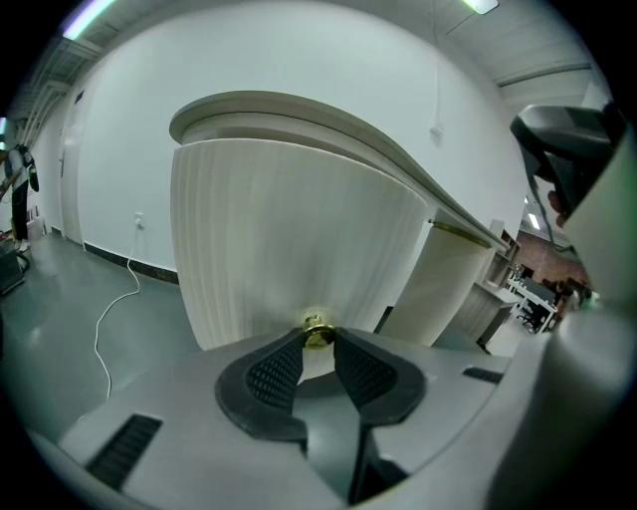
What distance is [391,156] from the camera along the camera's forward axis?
145 millimetres

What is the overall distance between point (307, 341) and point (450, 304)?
0.718 meters

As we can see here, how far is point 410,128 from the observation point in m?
0.630

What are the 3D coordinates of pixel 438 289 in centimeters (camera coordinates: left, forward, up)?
(-50.1, 52.7, -14.4)

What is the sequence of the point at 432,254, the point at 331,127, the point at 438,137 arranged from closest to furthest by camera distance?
the point at 331,127
the point at 432,254
the point at 438,137

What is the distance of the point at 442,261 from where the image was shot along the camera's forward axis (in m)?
0.504

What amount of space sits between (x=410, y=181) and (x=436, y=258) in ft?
1.661

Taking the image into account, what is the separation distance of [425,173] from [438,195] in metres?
0.086

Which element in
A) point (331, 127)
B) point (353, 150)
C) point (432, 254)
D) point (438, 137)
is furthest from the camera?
point (438, 137)

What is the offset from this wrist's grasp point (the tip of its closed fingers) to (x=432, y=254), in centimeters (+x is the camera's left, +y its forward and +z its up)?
(-47.2, 43.9, 5.7)

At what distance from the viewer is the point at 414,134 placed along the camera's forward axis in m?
0.644

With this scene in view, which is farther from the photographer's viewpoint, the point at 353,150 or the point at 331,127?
the point at 353,150

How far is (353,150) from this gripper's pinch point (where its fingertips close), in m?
0.166

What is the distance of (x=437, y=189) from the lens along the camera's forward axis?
0.665ft

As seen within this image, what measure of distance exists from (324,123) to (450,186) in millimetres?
1155

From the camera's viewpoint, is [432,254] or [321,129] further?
[432,254]

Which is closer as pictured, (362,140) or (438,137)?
(362,140)

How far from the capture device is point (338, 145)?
0.419ft

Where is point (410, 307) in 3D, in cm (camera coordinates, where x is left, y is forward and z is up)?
(-44.2, 64.2, -25.4)

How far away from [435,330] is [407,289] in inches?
9.43

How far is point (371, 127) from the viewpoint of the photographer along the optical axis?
0.107 m

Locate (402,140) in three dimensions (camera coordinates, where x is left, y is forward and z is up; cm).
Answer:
(-46.7, 65.8, 64.7)

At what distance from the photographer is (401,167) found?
0.534 feet

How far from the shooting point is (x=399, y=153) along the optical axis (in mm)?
137

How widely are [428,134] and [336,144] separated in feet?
3.402
